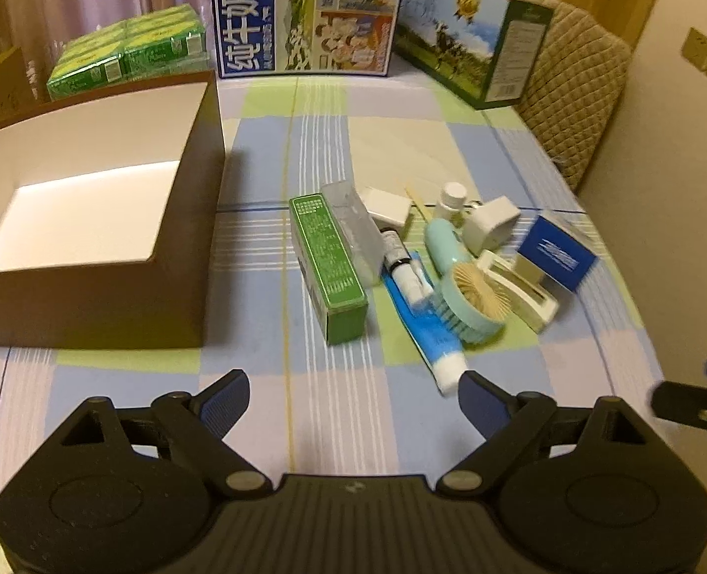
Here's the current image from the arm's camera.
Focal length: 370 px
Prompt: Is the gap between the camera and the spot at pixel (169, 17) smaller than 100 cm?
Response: Yes.

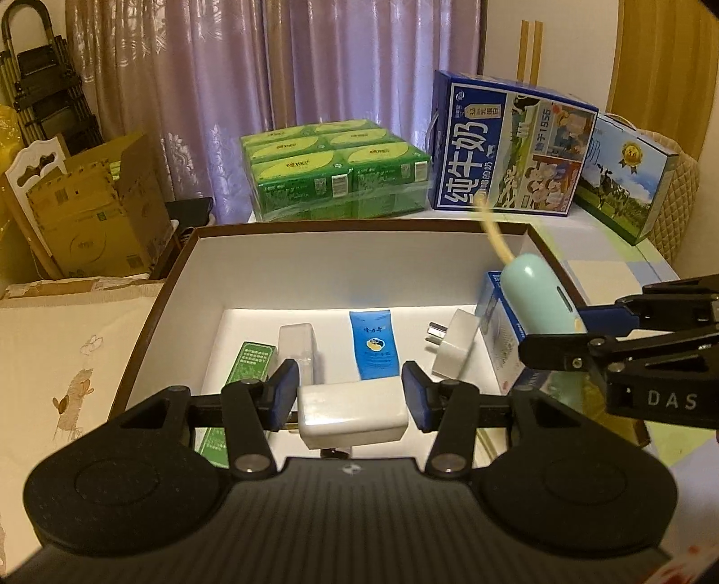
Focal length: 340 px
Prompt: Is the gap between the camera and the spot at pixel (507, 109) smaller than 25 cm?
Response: No.

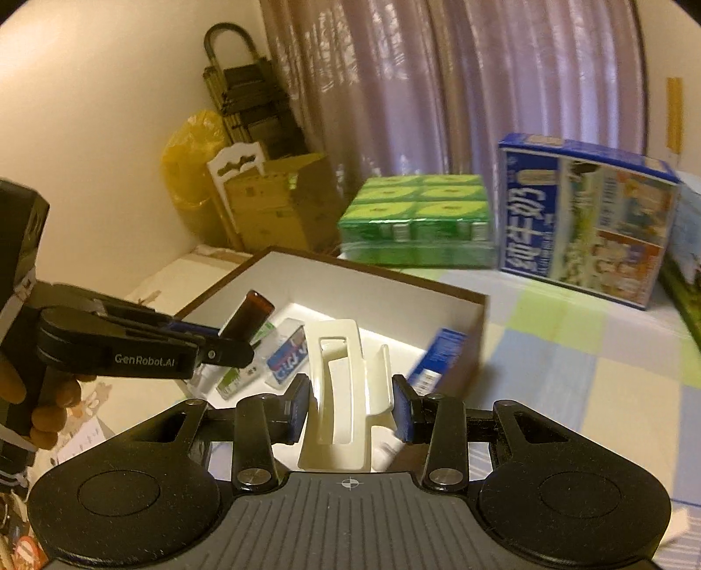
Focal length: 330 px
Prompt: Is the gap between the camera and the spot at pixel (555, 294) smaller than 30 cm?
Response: No.

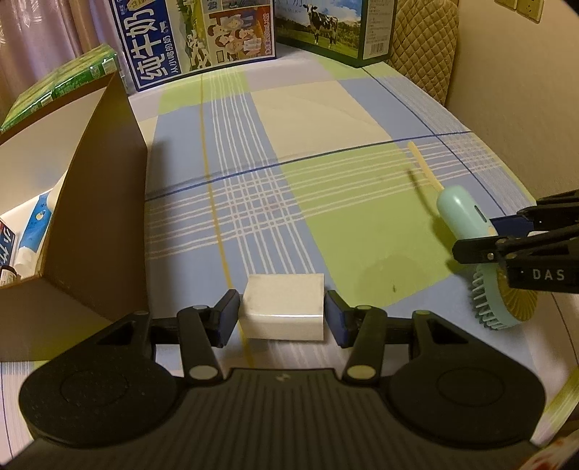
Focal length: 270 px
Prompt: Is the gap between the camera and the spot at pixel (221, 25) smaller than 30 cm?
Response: No.

